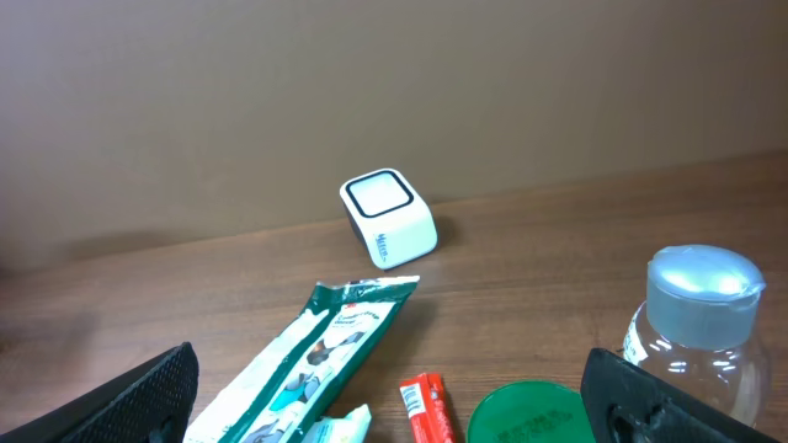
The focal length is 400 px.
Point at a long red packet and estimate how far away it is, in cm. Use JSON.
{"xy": [422, 391], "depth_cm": 30.1}
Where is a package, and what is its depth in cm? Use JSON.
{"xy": [266, 407], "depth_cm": 30.1}
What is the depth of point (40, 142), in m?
0.70
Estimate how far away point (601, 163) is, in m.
0.57
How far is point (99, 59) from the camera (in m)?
0.61
